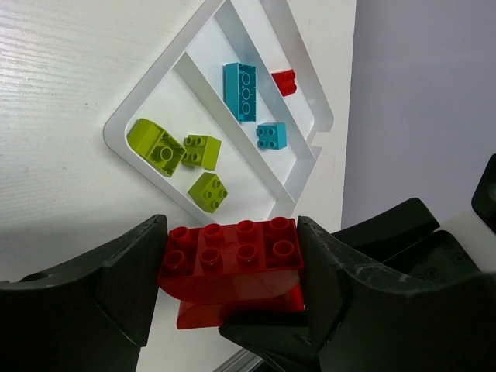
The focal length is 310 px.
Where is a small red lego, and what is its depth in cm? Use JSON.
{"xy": [284, 81], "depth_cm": 39.9}
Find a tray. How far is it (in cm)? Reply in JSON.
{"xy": [124, 116], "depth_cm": 24.5}
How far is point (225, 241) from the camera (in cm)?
13.6
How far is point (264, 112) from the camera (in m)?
0.409
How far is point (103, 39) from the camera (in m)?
0.243
